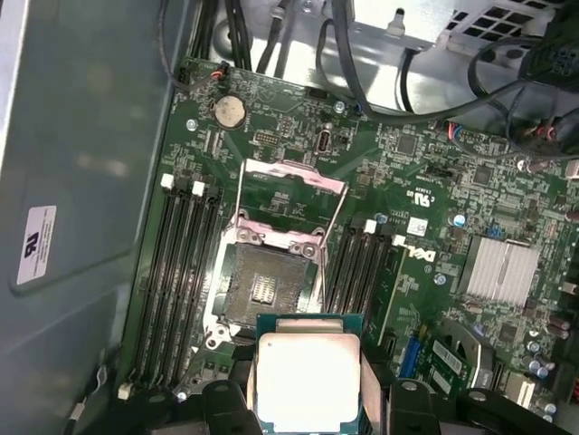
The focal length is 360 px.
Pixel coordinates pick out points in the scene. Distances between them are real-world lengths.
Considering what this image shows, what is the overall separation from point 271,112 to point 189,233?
0.333ft

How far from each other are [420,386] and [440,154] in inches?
7.46

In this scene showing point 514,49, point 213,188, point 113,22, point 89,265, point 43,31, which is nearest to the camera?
point 43,31

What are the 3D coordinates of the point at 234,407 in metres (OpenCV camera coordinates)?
(-0.014, 0.049, 0.094)

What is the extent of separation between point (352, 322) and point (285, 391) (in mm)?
39

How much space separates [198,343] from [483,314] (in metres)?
0.21

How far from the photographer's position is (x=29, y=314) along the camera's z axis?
14.8 centimetres

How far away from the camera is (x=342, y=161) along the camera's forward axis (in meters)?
0.25

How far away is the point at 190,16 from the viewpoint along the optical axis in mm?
245

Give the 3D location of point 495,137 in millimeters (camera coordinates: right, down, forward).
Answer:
(147, -60, 253)

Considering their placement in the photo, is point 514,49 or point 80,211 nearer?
point 80,211

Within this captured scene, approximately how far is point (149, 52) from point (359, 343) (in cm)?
18.9

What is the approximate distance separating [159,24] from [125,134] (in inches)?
2.61

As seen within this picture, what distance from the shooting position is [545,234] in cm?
26.0

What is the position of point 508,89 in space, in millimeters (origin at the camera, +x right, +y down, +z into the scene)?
(143, -86, 231)

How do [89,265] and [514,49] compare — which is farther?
[514,49]

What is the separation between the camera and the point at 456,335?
0.22 meters

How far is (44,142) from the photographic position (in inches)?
5.14

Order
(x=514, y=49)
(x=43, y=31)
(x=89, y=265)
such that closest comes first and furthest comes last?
(x=43, y=31) → (x=89, y=265) → (x=514, y=49)

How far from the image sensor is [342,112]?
0.818ft

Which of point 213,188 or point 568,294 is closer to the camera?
point 213,188

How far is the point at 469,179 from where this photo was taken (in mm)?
256

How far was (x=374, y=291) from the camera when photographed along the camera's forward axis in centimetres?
25.7
